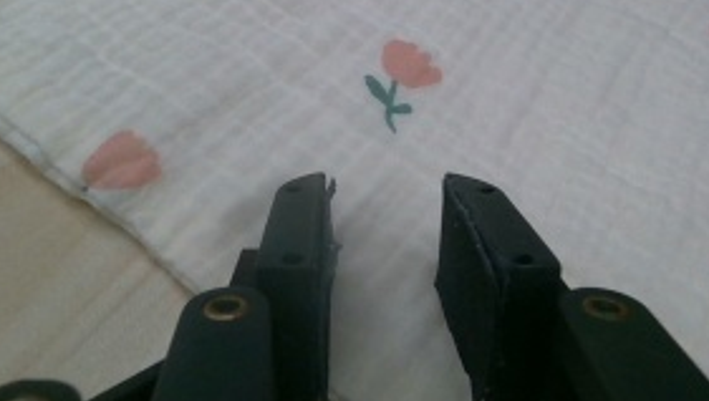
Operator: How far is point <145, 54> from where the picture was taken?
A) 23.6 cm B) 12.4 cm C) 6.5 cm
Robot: B
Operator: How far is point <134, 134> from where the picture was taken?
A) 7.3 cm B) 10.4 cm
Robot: B
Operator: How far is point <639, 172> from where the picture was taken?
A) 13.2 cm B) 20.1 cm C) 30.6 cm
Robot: A
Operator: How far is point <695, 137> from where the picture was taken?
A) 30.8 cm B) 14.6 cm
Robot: B
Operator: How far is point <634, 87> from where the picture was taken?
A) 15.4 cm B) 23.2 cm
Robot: A
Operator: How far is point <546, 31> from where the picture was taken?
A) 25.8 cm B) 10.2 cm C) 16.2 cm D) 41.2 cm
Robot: C
